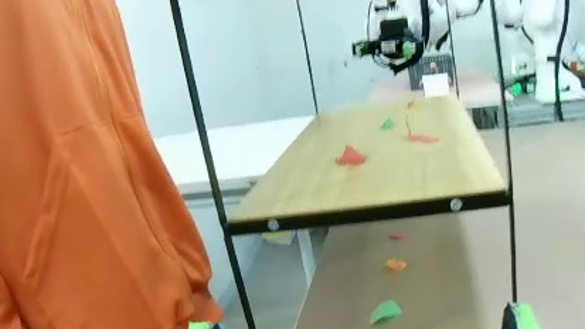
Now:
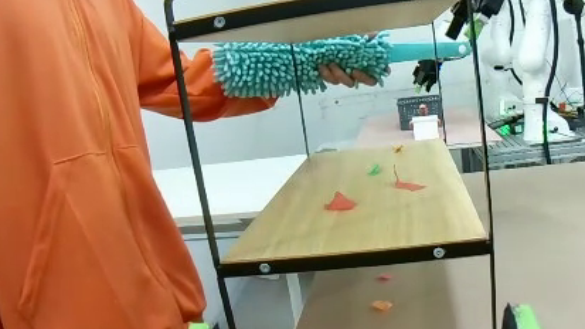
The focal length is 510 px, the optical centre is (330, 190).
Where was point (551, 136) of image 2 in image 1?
[563, 95]
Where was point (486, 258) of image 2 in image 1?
[505, 210]
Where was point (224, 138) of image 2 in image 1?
[230, 102]
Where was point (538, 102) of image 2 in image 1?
[550, 61]
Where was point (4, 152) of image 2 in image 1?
[3, 120]
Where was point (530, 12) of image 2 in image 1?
out of view
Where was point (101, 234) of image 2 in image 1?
[105, 200]
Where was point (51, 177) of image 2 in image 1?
[52, 144]
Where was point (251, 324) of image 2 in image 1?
[264, 289]
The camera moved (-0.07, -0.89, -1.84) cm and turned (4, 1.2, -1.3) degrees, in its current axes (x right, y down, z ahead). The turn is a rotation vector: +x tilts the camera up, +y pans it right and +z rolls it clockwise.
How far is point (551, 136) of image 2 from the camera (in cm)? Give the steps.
Match in image 1: (563, 95)
Lens distortion: too large to triangulate
Estimated depth: about 192.4 cm
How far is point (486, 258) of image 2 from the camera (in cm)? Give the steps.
Match in image 1: (505, 210)
Lens distortion: small
With the camera's turn undone = (505, 210) rotated by (-4, -1.2, 1.3) degrees = (493, 249)
Parallax in y = 249 - 258 = -9 px, too small to triangulate
Estimated depth: about 68.5 cm
